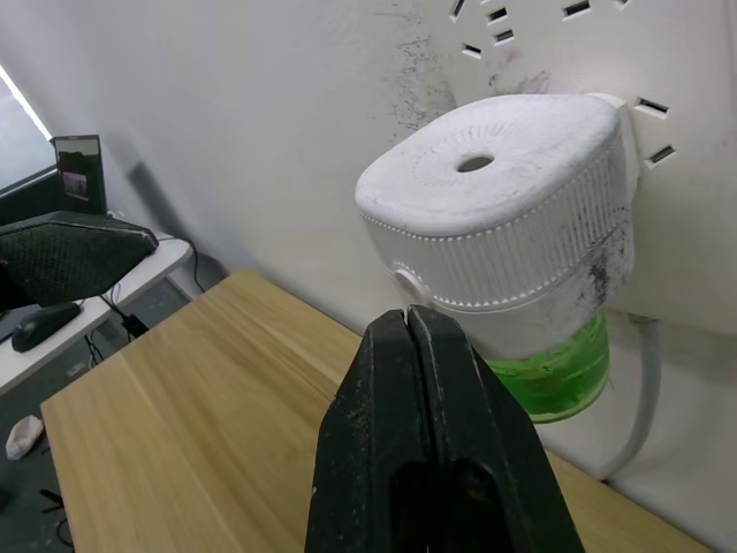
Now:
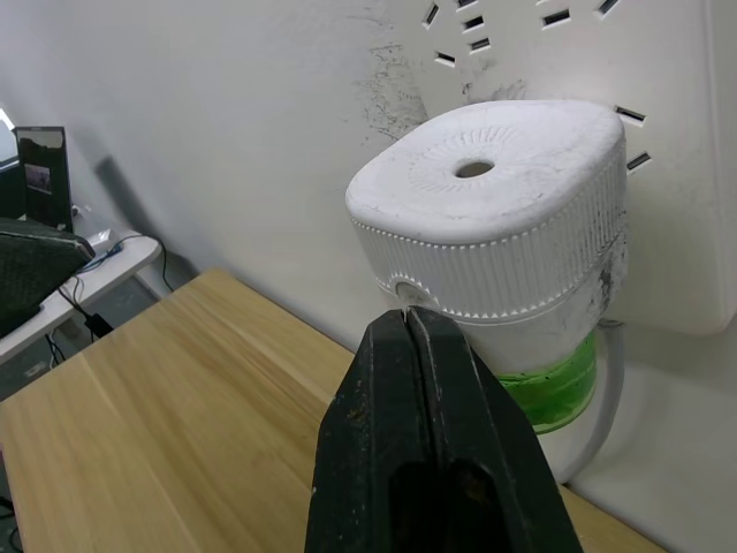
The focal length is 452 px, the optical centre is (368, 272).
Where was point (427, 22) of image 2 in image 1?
[454, 14]
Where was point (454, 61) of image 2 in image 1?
[480, 53]
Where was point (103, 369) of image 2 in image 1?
[140, 367]
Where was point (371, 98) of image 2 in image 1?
[397, 94]
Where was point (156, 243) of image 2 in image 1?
[187, 245]
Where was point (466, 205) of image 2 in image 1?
moved
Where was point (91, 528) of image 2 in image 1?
[134, 519]
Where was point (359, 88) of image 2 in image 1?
[385, 84]
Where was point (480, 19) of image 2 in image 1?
[504, 10]
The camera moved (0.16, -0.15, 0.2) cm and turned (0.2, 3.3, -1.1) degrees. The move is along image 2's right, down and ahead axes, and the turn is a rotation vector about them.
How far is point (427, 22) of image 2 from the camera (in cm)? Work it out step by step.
Same point in image 1: (454, 14)
Lens distortion: small
Without the rotation = (454, 14) rotated by (-0.2, -3.3, 1.1) degrees = (432, 20)
Disparity in x = 432 - 427 = 5 px, too small to triangulate
Estimated depth ≈ 13.2 cm
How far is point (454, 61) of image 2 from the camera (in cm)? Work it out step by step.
Same point in image 1: (480, 53)
Lens distortion: small
Without the rotation = (480, 53) rotated by (-0.2, -3.3, 1.1) degrees = (457, 60)
Disparity in x = 457 - 454 = 3 px, too small to triangulate
Estimated depth ≈ 13.2 cm
